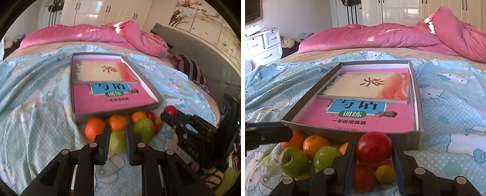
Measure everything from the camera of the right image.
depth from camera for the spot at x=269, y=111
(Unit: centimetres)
~26.0 centimetres

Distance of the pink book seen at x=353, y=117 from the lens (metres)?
~0.240 metres

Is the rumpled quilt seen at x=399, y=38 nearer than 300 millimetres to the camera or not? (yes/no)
no

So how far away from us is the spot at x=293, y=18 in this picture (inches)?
~75.8 inches

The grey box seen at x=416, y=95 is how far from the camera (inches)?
~9.3 inches

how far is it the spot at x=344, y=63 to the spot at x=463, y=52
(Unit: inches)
~22.7 inches

